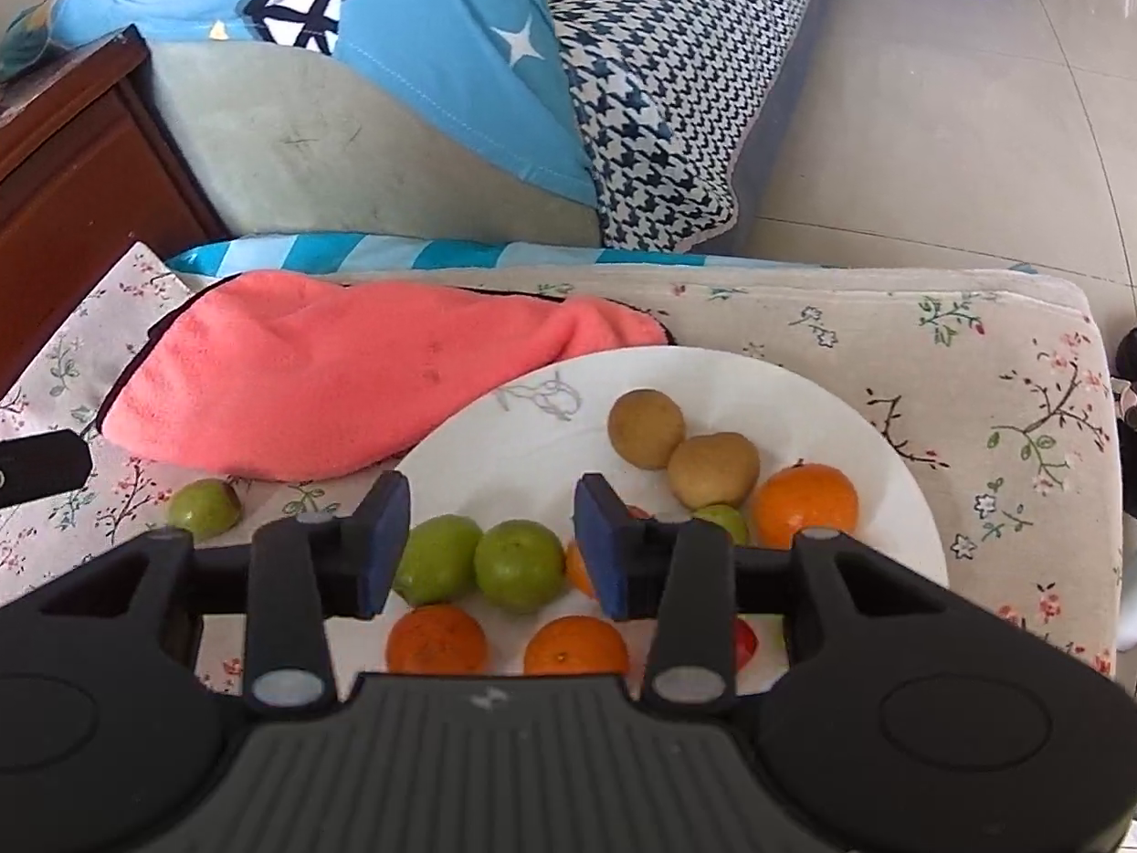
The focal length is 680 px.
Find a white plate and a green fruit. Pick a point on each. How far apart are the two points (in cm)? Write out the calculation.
White plate: at (514, 454), depth ≈ 25.6 cm
Green fruit: at (520, 557), depth ≈ 20.0 cm
Offset in the image plane ≈ 2.2 cm
Depth offset = 25.6 - 20.0 = 5.6 cm
Straight-line distance = √(offset in the image plane² + depth offset²) = √(2.2² + 5.6²) = 6.0 cm
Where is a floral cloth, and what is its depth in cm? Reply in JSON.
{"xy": [976, 371], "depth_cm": 21.9}
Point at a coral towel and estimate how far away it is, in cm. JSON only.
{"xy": [286, 375], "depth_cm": 30.8}
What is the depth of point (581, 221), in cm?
38.3
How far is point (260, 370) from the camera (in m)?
0.315
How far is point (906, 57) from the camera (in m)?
0.966
